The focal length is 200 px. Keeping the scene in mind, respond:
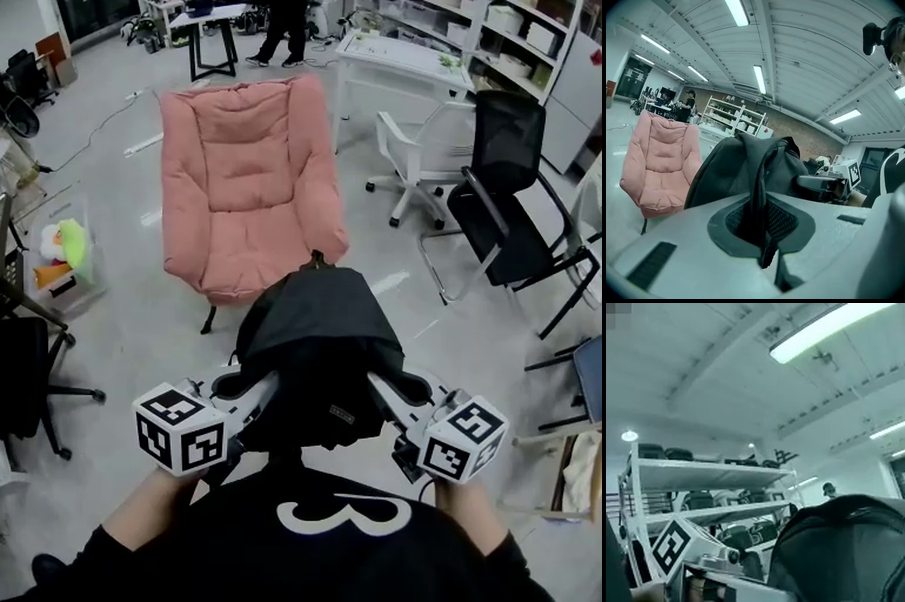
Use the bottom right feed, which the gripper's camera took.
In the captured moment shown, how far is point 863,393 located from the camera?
298.5cm

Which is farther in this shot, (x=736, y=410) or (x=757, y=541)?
(x=736, y=410)

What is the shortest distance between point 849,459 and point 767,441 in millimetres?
2479

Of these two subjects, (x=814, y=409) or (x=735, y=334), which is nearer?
(x=735, y=334)

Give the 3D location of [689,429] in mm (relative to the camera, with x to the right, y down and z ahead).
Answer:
(-1014, -357, 3513)

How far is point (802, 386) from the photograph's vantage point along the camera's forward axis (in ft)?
9.956

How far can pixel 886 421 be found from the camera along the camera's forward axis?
14.026 ft

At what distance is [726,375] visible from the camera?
268.4 cm

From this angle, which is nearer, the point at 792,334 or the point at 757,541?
the point at 792,334

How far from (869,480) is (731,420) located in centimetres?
344.7

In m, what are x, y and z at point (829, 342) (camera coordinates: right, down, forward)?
(0.733, -1.341, 2.302)

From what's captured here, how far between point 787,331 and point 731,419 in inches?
66.30

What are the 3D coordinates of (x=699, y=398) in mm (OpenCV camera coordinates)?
(-752, -693, 2972)

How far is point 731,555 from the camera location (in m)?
0.275

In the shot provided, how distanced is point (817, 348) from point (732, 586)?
2676 mm

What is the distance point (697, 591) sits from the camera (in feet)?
0.710

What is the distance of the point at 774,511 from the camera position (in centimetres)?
281.2

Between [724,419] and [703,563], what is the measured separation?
131.22 inches

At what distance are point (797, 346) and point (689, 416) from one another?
1.914 m

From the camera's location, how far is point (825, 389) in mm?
3132

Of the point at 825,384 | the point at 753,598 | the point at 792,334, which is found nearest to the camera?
the point at 753,598

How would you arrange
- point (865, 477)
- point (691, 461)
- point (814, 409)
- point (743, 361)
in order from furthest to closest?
1. point (865, 477)
2. point (814, 409)
3. point (743, 361)
4. point (691, 461)

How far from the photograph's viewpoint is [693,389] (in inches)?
97.26
